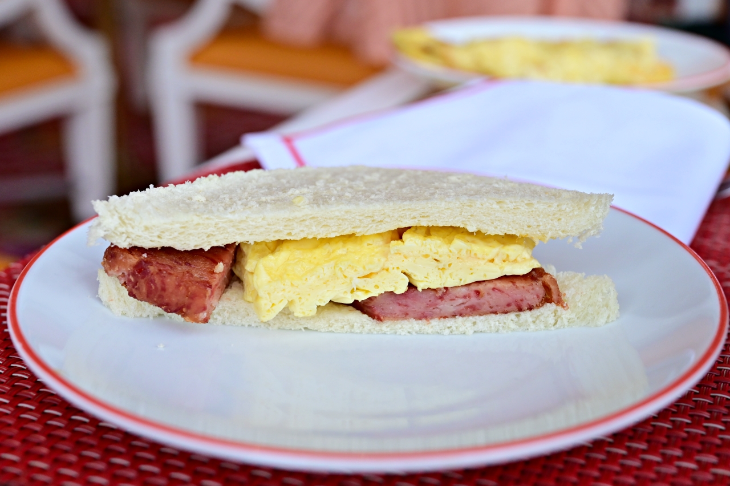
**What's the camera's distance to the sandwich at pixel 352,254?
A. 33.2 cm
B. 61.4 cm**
A. 33.2 cm

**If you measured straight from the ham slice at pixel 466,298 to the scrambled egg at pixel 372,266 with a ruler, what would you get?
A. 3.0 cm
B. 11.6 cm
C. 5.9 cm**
A. 3.0 cm

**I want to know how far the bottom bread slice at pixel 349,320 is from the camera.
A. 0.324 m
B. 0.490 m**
A. 0.324 m

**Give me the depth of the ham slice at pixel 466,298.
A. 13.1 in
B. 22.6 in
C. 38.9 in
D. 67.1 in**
A. 13.1 in

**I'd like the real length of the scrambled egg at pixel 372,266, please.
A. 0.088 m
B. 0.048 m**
A. 0.088 m

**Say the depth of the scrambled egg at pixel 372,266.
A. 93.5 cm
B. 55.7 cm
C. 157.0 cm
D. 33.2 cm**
D. 33.2 cm

